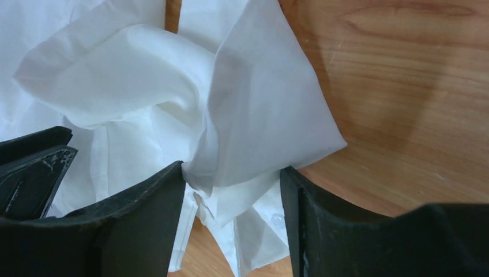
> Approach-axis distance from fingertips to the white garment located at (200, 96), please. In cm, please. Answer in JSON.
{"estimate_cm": 4.5}
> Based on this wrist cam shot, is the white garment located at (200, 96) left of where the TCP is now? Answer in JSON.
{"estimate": true}
